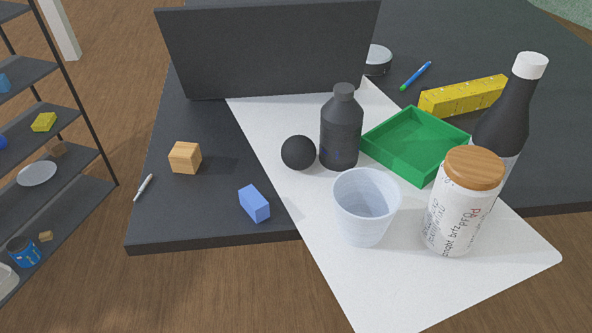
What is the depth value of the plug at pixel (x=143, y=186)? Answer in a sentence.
Relative to the camera, the plug at pixel (x=143, y=186) sits at a depth of 60.0 cm.
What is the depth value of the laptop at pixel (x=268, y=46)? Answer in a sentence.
Relative to the camera, the laptop at pixel (x=268, y=46) sits at a depth of 66.6 cm.
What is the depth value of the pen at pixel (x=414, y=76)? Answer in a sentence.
Relative to the camera, the pen at pixel (x=414, y=76) sits at a depth of 81.7 cm.
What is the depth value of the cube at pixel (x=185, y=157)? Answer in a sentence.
Relative to the camera, the cube at pixel (x=185, y=157) sits at a depth of 60.3 cm.
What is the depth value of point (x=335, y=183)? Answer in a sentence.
Relative to the camera, point (x=335, y=183) sits at a depth of 50.7 cm.
